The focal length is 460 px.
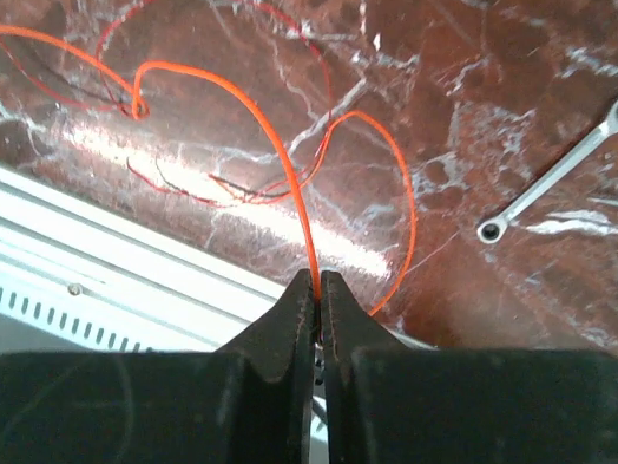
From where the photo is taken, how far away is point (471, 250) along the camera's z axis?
347 mm

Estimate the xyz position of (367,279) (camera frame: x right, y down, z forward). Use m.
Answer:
(0.046, 0.037, 0.362)

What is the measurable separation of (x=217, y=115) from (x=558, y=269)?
279mm

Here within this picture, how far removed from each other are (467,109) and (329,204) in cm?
11.8

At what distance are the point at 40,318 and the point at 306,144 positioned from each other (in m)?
0.267

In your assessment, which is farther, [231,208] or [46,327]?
[46,327]

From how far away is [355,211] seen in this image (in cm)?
34.5

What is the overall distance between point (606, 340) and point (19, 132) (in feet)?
1.580

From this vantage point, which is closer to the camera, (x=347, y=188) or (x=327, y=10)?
(x=327, y=10)

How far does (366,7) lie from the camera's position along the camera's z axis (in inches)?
11.65

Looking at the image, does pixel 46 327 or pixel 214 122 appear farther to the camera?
pixel 46 327

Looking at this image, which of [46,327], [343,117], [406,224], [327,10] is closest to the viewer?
[327,10]

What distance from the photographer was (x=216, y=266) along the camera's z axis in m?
0.370

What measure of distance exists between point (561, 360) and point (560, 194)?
334 millimetres

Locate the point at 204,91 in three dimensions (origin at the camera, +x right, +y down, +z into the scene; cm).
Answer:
(-7.3, -9.8, 32.4)

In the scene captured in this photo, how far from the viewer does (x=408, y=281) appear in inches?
14.19

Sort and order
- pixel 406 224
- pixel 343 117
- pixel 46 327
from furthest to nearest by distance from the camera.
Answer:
1. pixel 46 327
2. pixel 406 224
3. pixel 343 117

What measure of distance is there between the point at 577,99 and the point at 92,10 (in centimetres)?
33.4

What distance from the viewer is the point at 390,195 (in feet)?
1.108

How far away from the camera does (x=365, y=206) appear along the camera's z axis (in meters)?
0.343

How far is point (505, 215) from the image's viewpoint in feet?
1.083

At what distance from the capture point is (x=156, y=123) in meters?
0.334

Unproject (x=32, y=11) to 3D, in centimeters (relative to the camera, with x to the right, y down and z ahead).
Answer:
(-18.9, -15.1, 31.5)
